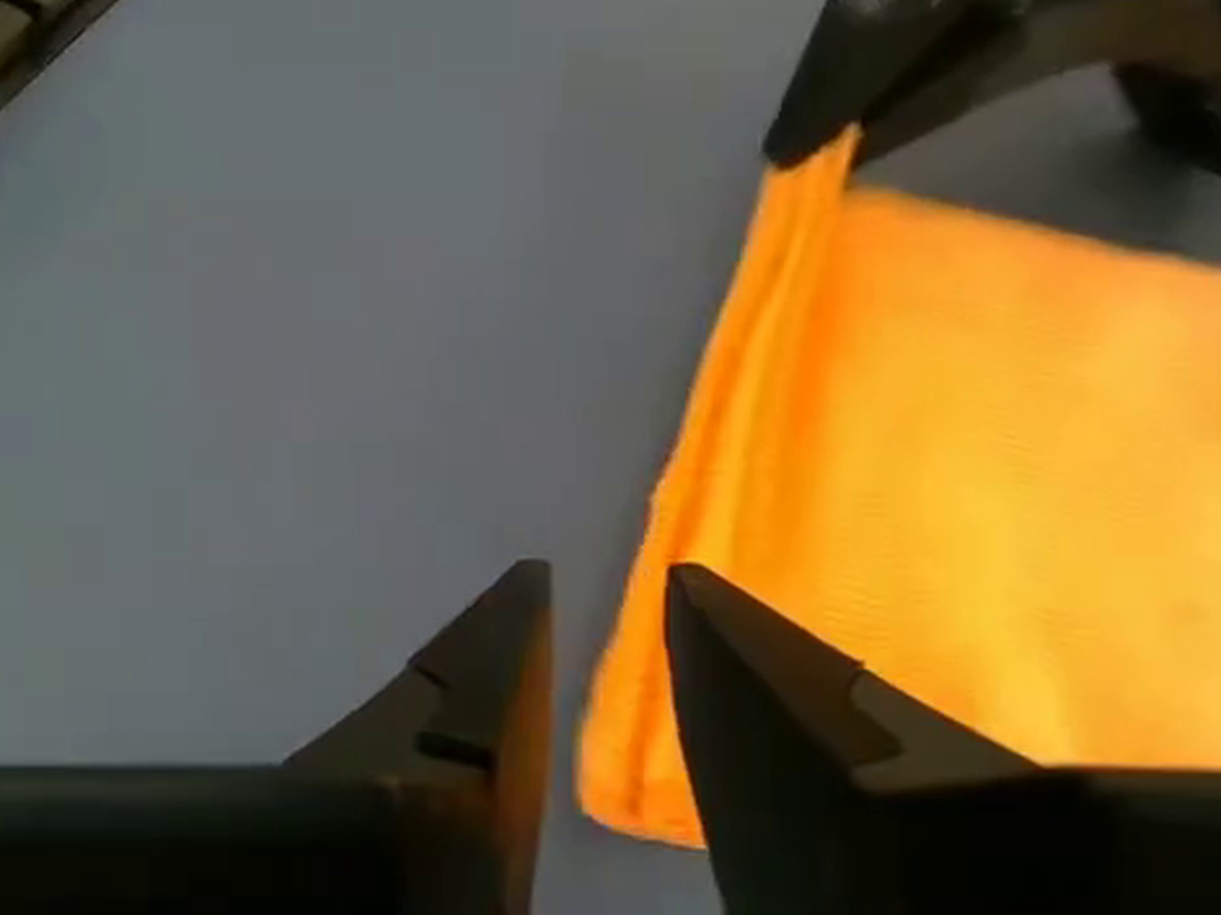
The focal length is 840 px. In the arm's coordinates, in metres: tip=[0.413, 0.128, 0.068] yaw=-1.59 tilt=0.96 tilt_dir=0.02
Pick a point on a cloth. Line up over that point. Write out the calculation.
Cloth: at (1051, 564)
Spot straight below the gripper: (592, 718)
Offset right in the picture ≈ 0.097 m
Offset up in the picture ≈ 0.034 m
Picture right, in the arm's axes = (cos(yaw), sin(yaw)) = (cos(-1.59), sin(-1.59)) = (-0.019, -1.000)
Picture up, in the arm's axes = (-sin(yaw), cos(yaw)) = (1.000, -0.019)
Move = offset right × picture right + offset up × picture up = 0.097 × (-0.019, -1.000) + 0.034 × (1.000, -0.019) = (0.032, -0.098) m
Goal = tip + move = (0.413, 0.128) + (0.032, -0.098) = (0.445, 0.030) m
Length of the move = √(0.032² + (-0.098)²) = 0.103 m
Lined up already (within 0.02 m)? 0.103 ≥ 0.02, so no
